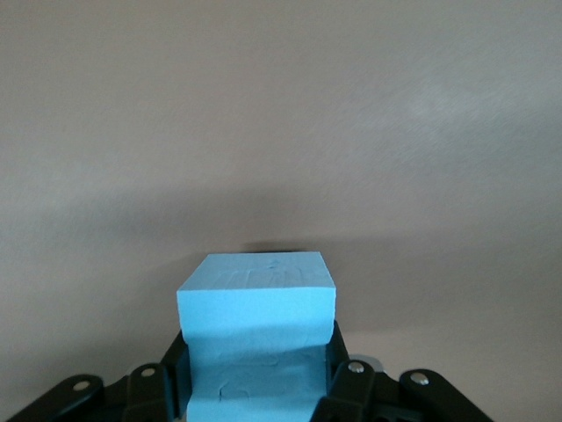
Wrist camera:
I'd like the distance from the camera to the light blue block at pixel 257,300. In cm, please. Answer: Approximately 12.8 centimeters.
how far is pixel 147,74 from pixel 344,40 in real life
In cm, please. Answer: 11.8 centimeters
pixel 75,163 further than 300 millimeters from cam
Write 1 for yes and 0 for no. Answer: 0
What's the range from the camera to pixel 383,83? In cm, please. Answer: 19.9 centimeters, roughly.
